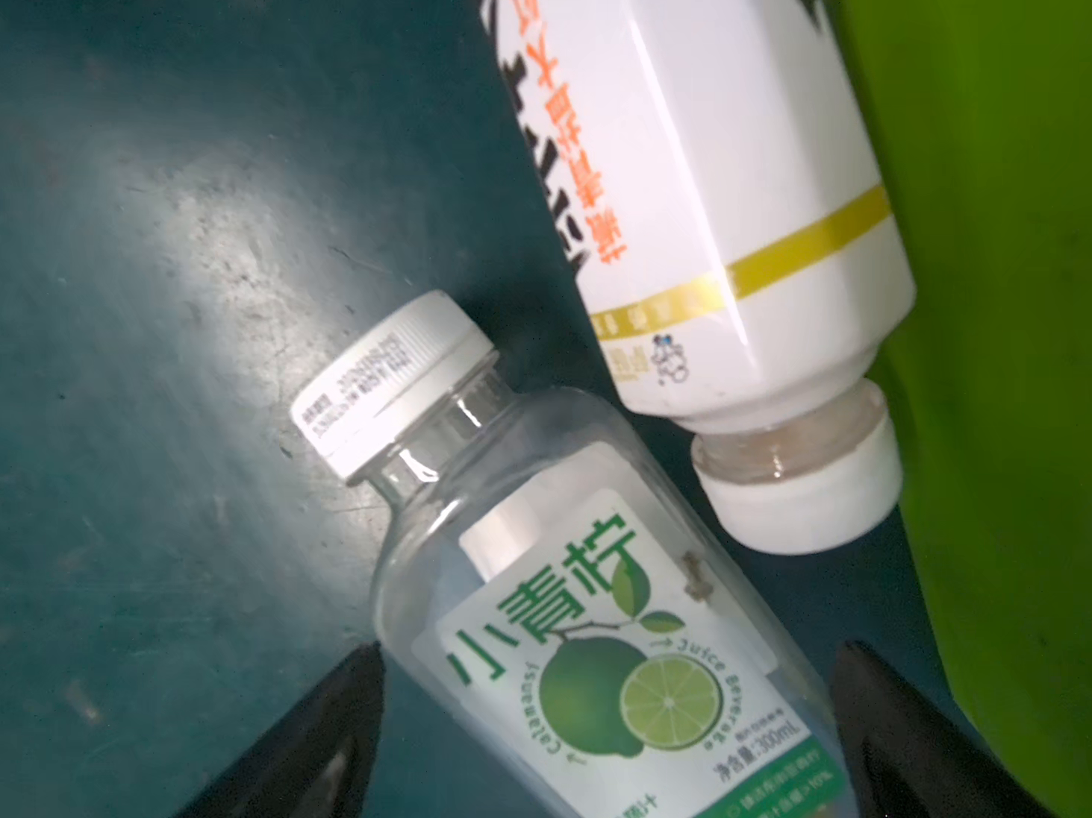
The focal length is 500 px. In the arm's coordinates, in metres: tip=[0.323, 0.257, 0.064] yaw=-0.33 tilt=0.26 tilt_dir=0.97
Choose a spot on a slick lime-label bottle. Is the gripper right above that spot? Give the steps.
Slick lime-label bottle: at (578, 592)
Where the gripper would land: (588, 619)
Error right in the picture ≈ -0.002 m
Error up in the picture ≈ 0.007 m
Picture right, in the arm's axes = (cos(yaw), sin(yaw)) = (cos(-0.33), sin(-0.33)) = (0.946, -0.324)
Picture up, in the arm's axes = (-sin(yaw), cos(yaw)) = (0.324, 0.946)
Move = error right * picture right + error up * picture up = -0.002 * (0.946, -0.324) + 0.007 * (0.324, 0.946) = (0.000, 0.007) m
New position = tip + move = (0.323, 0.257) + (0.000, 0.007) = (0.323, 0.264) m
Distance to move = sqrt(0.000^2 + 0.007^2) = 0.007 m
Lined up (within 0.02 m)? 0.007 < 0.02, so yes
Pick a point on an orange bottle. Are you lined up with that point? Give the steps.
Orange bottle: at (717, 204)
Where the gripper would land: (588, 619)
Error right in the picture ≈ 0.018 m
Error up in the picture ≈ 0.078 m
Picture right, in the arm's axes = (cos(yaw), sin(yaw)) = (cos(-0.33), sin(-0.33)) = (0.946, -0.324)
Picture up, in the arm's axes = (-sin(yaw), cos(yaw)) = (0.324, 0.946)
Move = error right * picture right + error up * picture up = 0.018 * (0.946, -0.324) + 0.078 * (0.324, 0.946) = (0.042, 0.068) m
New position = tip + move = (0.323, 0.257) + (0.042, 0.068) = (0.365, 0.325) m
Distance to move = sqrt(0.042^2 + 0.068^2) = 0.080 m
Lined up (within 0.02 m)? 0.080 >= 0.02, so no
